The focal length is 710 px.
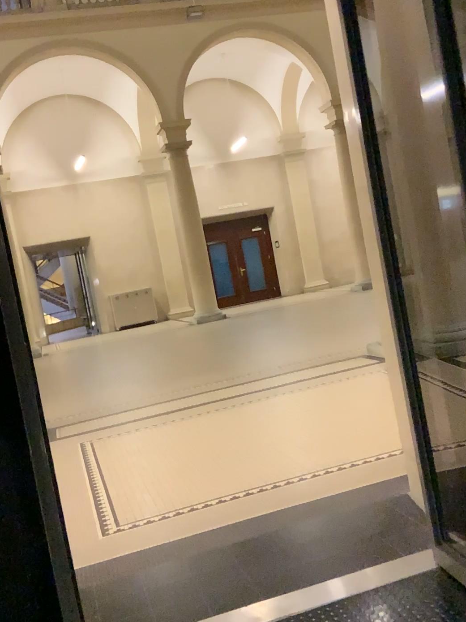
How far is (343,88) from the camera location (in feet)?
8.78

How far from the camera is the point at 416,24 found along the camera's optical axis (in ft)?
7.70

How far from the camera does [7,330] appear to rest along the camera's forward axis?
2.07m

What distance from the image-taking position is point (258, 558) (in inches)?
121

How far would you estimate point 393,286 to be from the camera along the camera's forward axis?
2746mm

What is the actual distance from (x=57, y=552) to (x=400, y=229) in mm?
1663

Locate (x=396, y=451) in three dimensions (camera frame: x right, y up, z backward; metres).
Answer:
(0.95, -0.81, -4.14)

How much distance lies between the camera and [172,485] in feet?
14.2

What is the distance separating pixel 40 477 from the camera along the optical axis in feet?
7.49

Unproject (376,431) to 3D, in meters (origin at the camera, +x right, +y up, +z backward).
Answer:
(0.92, -0.77, -4.60)

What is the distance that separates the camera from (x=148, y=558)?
322 centimetres

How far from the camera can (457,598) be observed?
2493 millimetres

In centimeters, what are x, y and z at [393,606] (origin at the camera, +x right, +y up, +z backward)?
(56, -102, -250)
